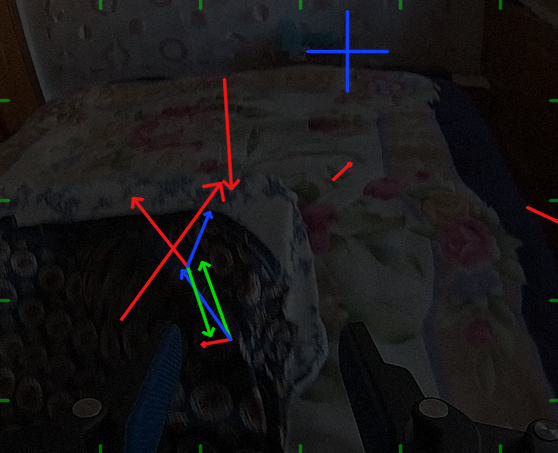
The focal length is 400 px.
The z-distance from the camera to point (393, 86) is 115.5 cm.
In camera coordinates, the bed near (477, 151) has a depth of 86.0 cm.
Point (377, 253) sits 62.4 cm from the camera.
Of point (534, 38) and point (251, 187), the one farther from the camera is point (534, 38).
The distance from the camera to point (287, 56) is 171.9 cm.
